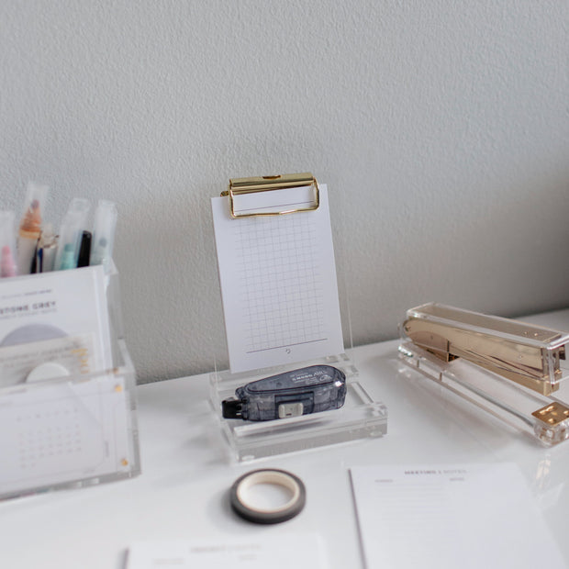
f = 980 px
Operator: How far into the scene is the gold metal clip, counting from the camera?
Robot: 68.5 cm, roughly.
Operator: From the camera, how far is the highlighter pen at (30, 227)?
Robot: 61.6 cm.
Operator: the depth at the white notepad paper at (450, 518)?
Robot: The camera is 57.7 cm from the white notepad paper at (450, 518).
